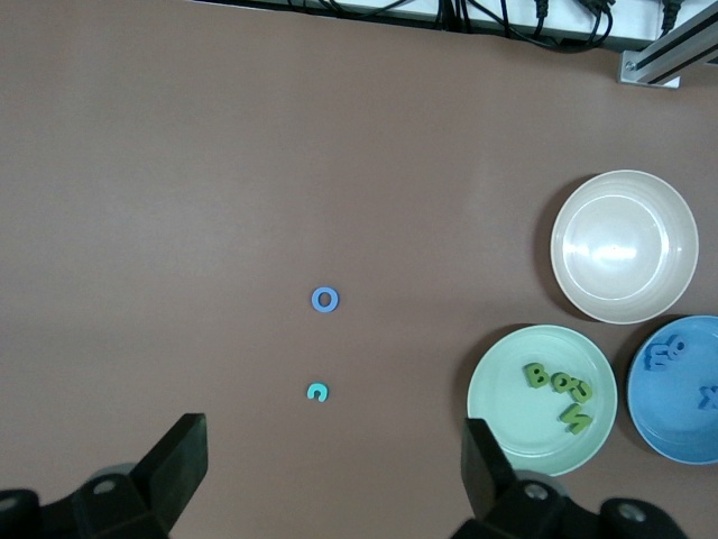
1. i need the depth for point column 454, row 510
Maybe 22.7 inches.
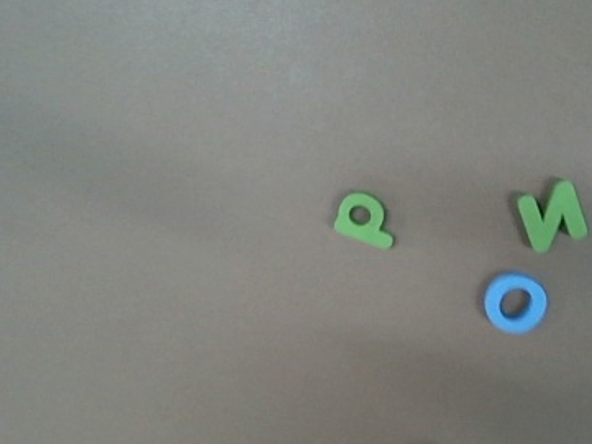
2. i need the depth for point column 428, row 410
Maybe 14.0 inches.
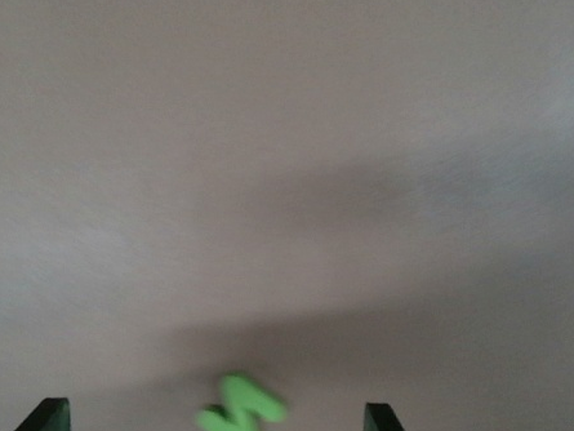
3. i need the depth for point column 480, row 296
Maybe 9.8 inches.
